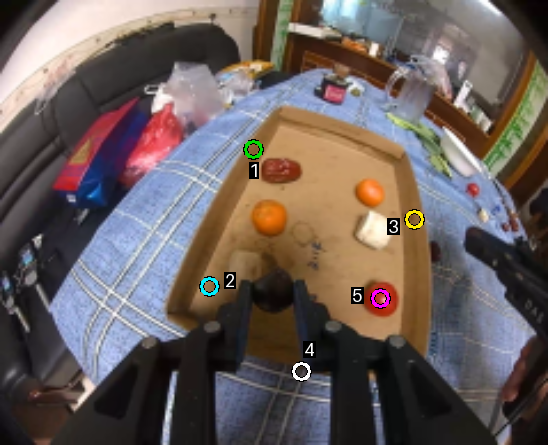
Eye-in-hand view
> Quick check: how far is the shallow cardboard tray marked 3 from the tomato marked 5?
118 millimeters
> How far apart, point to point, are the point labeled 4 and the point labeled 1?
226 millimeters
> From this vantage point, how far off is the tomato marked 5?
151 millimeters
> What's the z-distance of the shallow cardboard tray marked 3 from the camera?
207 millimeters
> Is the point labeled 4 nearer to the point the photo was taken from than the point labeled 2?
yes
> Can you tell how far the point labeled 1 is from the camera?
226 millimeters
